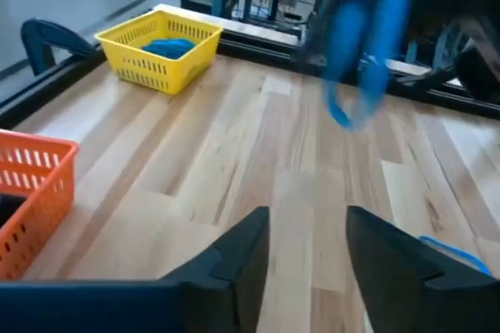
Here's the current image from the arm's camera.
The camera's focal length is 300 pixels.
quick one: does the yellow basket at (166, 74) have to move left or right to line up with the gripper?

Right.

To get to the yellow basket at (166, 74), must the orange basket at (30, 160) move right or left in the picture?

Right.

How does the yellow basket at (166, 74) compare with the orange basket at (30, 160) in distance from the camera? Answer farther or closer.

Farther.

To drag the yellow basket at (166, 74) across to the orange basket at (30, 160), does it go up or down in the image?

Down.

